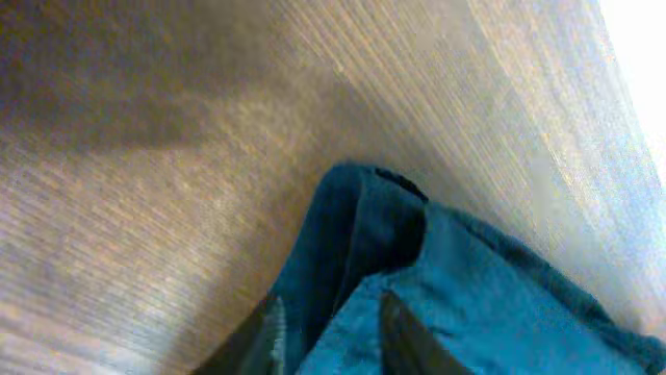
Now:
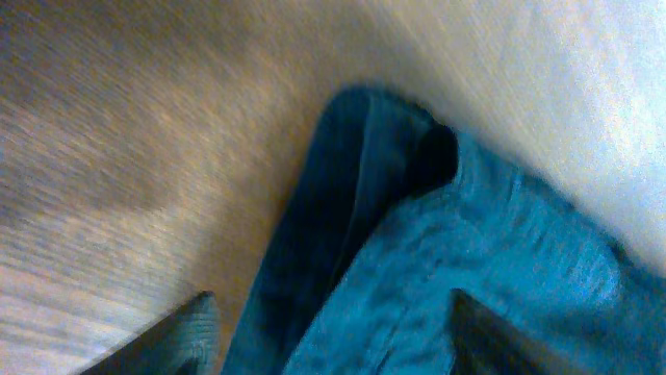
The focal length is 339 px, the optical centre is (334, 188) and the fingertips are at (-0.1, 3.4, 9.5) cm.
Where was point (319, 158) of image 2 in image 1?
[316, 224]
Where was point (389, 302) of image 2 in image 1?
[364, 361]
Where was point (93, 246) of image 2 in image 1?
[111, 297]
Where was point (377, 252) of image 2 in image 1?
[350, 316]
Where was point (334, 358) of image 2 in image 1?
out of view
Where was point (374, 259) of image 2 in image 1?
[347, 323]
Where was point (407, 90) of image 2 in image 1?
[405, 169]
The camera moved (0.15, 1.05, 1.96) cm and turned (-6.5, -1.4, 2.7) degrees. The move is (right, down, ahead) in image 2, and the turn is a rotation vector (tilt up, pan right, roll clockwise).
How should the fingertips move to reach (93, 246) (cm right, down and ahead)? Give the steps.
In image 1: (111, 297)
Lens distortion: small
Corrected for the turn = (111, 297) rotated by (6.5, 1.4, -2.7) degrees = (133, 264)
Shift in x = 133 - 93 = 40 px
Pixels from centre = 133 - 334 = -201 px
Depth = (focal length × move right - pixels from centre × move ahead) / shift = (339 × 0.15 - (-201) × 1.96) / 40 = (50.85 - (-393.96)) / 40 = 444.81 / 40 = 11.1 cm
Right of the camera = (x - centre x) × depth / focal length = (93 - 334) × 11.1 / 339 = -7.9 cm
Down from the camera = (y - centre y) × depth / focal length = (246 - 188) × 11.1 / 339 = 1.9 cm
From the fingertips = (right, down, depth) - fingertips = (-7.9, 1.9, 11.1) - (-0.1, 3.4, 9.5) = (-7.8, -1.5, 1.6) cm
Between the fingers? no
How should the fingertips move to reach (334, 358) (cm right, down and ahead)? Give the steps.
In image 1: out of view, so can't triangulate
Depth ≈ 15.6 cm
Right of the camera = (x - centre x) × depth / focal length = (334 - 334) × 15.6 / 339 = 0.0 cm
Down from the camera = (y - centre y) × depth / focal length = (358 - 188) × 15.6 / 339 = 7.8 cm
From the fingertips = (right, down, depth) - fingertips = (0.0, 7.8, 15.6) - (-0.1, 3.4, 9.5) = (0.1, 4.4, 6.1) cm
Between the fingers? no
